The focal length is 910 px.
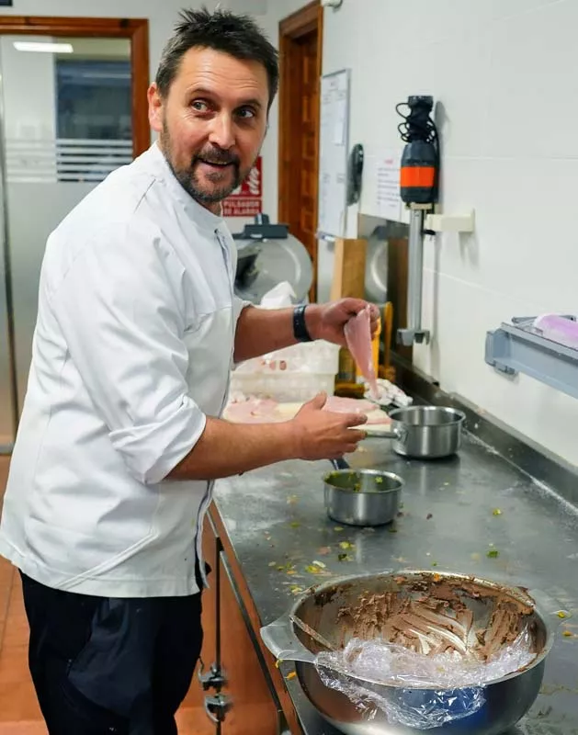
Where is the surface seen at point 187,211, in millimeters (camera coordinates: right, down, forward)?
(-149, -230, 1342)

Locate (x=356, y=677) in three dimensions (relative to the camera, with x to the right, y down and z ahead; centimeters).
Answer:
(7, 31, 90)

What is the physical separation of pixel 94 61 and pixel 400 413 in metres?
2.82

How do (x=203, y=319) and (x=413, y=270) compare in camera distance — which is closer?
(x=203, y=319)

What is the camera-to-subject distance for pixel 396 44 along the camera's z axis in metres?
2.58

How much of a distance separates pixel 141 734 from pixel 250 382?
3.74ft

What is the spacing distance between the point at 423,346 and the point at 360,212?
69 cm

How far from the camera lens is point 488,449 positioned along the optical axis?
2004mm

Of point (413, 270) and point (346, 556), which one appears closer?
point (346, 556)

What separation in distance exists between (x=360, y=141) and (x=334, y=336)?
1.36 meters

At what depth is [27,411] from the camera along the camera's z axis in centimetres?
137

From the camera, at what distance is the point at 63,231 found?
1250mm

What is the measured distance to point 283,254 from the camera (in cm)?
296

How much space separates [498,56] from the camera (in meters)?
1.93

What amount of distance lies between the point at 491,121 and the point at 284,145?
2.16m

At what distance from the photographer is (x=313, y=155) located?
12.6ft

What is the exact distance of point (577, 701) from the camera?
103 cm

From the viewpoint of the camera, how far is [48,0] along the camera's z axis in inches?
159

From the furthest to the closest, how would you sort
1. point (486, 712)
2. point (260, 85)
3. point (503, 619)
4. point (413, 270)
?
point (413, 270) > point (260, 85) > point (503, 619) > point (486, 712)

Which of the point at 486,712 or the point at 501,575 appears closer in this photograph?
the point at 486,712

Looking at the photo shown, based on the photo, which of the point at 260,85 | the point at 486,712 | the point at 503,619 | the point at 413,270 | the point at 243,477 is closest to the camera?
the point at 486,712

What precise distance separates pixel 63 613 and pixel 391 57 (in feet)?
6.31

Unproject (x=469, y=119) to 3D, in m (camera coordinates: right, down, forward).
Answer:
(0.42, -0.57, 2.10)
